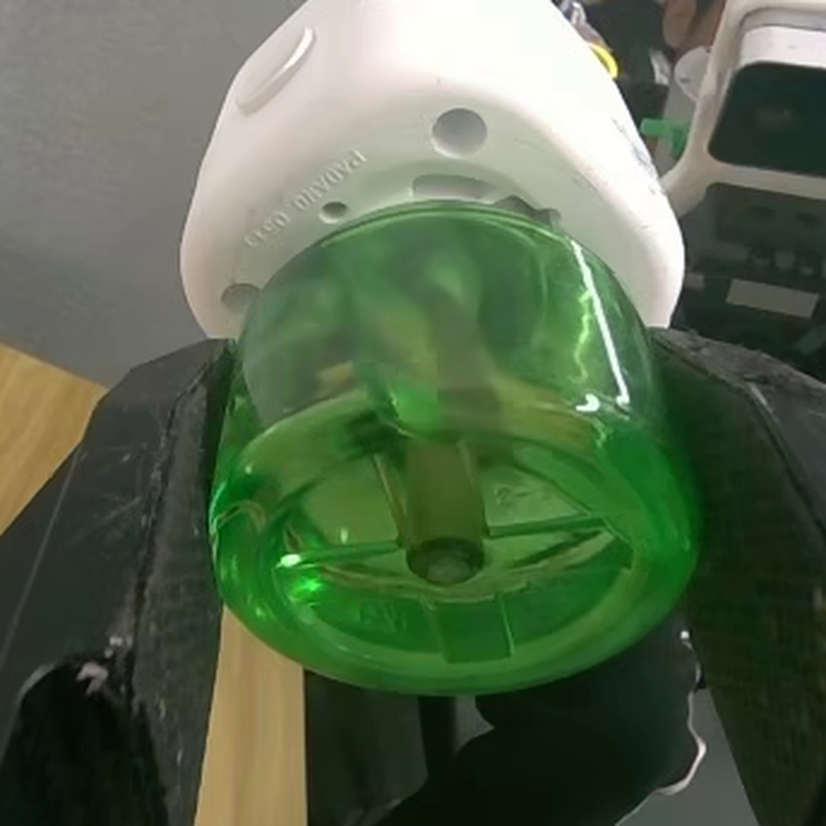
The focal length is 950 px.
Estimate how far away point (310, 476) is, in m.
0.08
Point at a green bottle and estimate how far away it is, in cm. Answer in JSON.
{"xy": [452, 503], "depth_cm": 7.8}
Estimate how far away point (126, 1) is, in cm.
63.8
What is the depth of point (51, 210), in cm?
70.7
